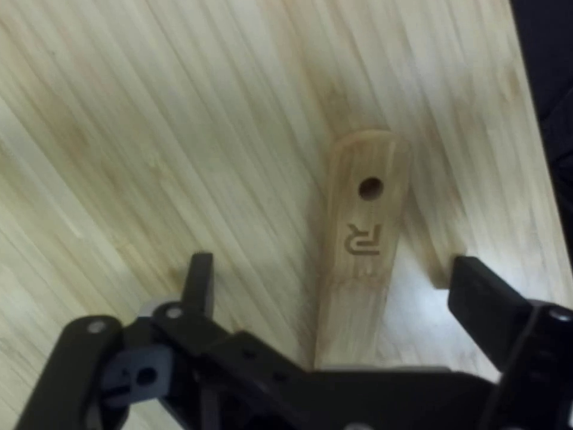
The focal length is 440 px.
Question: Which one is more in the foreground, pixel (159, 335) or pixel (223, 83)?
Answer: Pixel (159, 335).

Question: Is it the case that pixel (245, 260) lies farther from the camera than pixel (500, 49)?
Answer: Yes.

Question: Under 5.5 cm from the camera, pixel (193, 64)?
Answer: No.

Question: farther from camera: pixel (6, 36) or pixel (120, 207)?
Answer: Pixel (120, 207), it's more distant.

Question: Estimate the distance that separates pixel (6, 36) and pixel (193, 64).
Answer: It comes to 5.4 cm.

